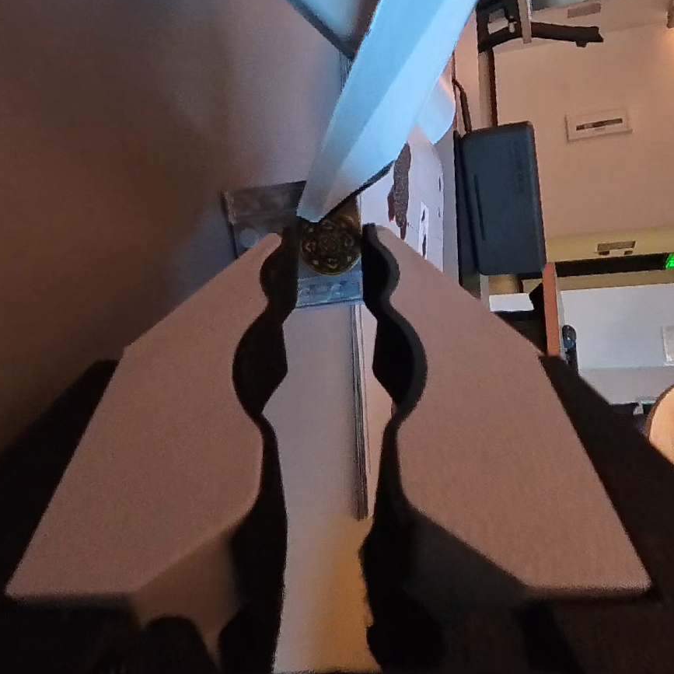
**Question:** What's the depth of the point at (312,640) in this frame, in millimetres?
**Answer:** Approximately 192 millimetres

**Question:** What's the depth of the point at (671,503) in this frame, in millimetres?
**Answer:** Approximately 74 millimetres

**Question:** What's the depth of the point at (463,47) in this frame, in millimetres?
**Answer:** Approximately 574 millimetres

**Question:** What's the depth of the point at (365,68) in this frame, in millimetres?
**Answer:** Approximately 122 millimetres

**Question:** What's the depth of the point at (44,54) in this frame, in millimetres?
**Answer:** Approximately 101 millimetres

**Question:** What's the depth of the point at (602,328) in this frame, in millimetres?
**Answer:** Approximately 4416 millimetres

